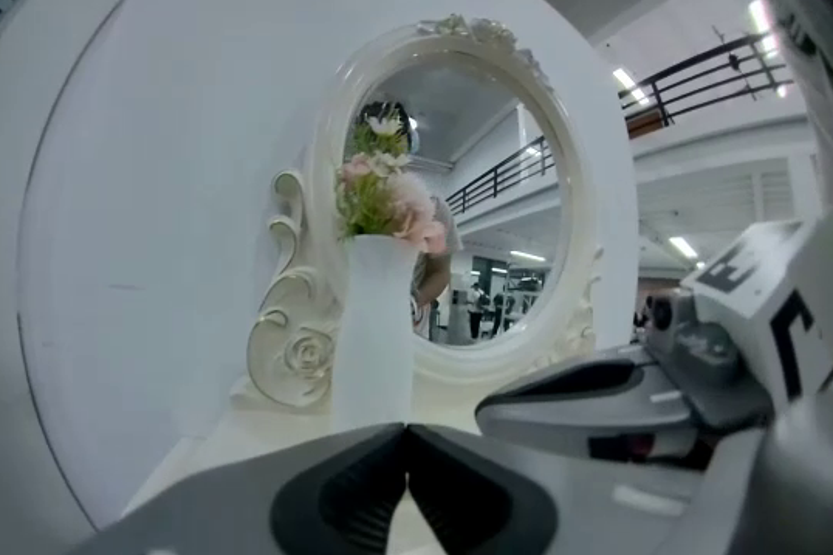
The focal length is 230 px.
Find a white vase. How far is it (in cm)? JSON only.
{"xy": [372, 361], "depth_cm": 21.6}
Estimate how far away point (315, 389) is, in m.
0.30
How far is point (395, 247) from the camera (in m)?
0.21
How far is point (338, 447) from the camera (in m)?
0.08
